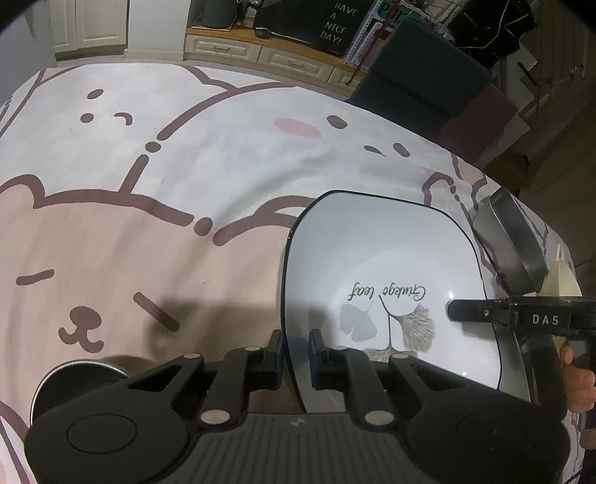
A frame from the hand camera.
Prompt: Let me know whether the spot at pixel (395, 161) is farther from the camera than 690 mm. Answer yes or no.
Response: No.

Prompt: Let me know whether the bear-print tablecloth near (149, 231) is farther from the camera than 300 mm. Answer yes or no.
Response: No.

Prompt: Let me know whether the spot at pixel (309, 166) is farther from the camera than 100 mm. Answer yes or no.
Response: Yes.

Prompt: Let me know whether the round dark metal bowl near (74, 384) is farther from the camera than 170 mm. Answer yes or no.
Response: No.

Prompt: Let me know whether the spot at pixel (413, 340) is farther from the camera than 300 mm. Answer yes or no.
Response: No.

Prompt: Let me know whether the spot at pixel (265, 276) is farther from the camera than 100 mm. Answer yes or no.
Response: Yes.

